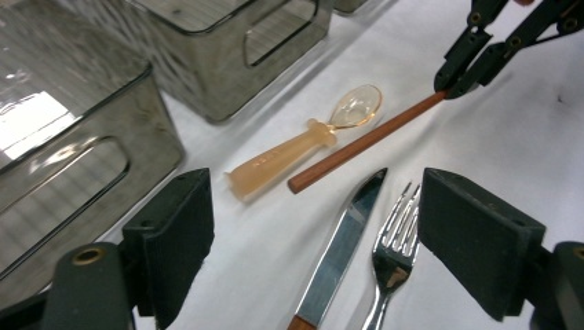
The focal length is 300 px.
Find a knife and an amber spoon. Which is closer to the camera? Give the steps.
Knife: at (340, 248), depth ≈ 17.4 cm
Amber spoon: at (296, 150), depth ≈ 20.0 cm
Depths: 17.4 < 20.0
Closer: knife
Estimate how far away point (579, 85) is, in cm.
26.3
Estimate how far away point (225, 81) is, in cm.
19.3
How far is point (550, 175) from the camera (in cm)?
21.1
